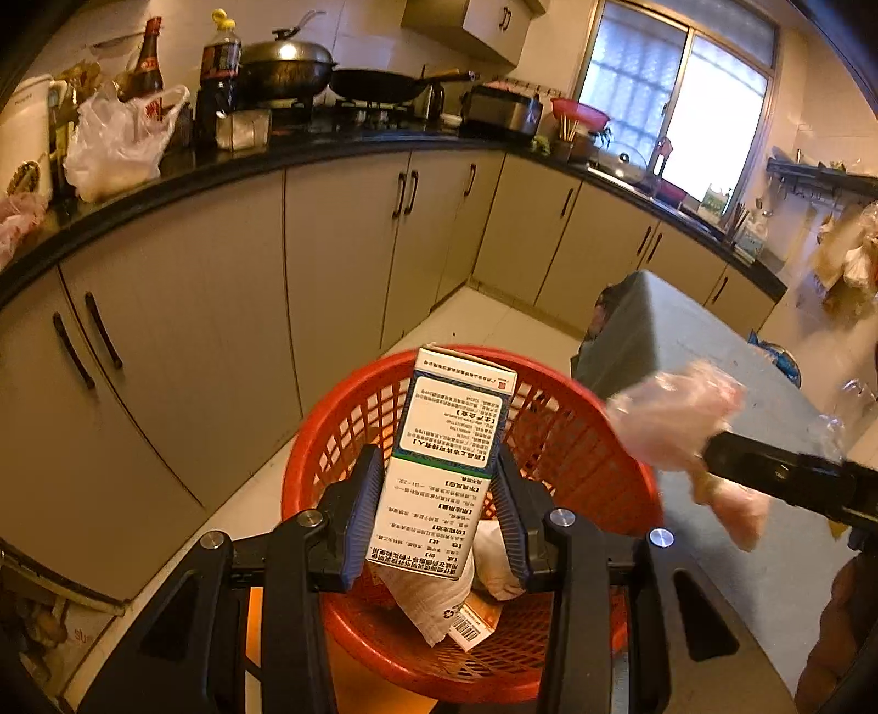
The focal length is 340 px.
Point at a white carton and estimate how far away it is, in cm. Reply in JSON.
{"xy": [446, 445], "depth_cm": 10.5}
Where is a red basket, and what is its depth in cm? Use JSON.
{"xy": [562, 442], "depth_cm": 22.8}
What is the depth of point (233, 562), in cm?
6.1
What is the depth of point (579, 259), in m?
1.358
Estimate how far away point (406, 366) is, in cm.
20.9
